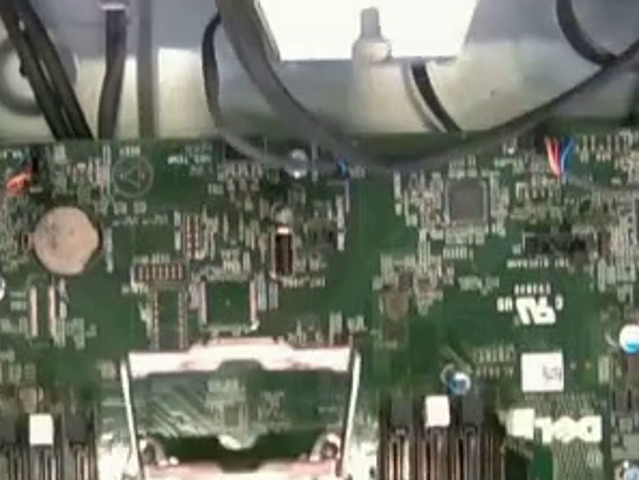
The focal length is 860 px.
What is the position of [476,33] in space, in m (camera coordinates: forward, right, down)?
(0.282, 0.050, -0.067)

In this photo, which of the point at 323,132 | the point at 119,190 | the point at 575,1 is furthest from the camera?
the point at 575,1

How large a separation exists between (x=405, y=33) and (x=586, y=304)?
5.09 inches

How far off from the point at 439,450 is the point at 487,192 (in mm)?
80

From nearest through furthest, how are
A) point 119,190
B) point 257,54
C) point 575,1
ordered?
point 257,54, point 119,190, point 575,1

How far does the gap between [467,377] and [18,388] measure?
13.6 cm

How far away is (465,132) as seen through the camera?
0.268 metres

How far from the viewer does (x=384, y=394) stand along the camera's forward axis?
26.8 cm

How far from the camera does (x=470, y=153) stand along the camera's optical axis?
10.28 inches

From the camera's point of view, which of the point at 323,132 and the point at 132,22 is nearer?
the point at 323,132

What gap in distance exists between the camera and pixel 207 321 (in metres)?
0.261

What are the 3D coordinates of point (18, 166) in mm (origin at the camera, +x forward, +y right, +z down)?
(234, -85, -21)

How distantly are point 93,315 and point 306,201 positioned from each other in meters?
0.074

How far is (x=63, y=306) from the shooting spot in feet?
0.837

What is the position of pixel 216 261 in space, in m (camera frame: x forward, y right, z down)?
(0.261, -0.032, 0.007)

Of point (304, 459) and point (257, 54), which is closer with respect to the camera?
point (257, 54)

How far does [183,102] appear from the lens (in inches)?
10.67

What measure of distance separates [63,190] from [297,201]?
2.83 inches

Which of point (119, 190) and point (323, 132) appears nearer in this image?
point (323, 132)

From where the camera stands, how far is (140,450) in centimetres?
25.9

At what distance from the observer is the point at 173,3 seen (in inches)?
10.60

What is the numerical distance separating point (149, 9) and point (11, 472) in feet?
0.495

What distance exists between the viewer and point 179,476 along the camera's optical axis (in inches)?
10.09
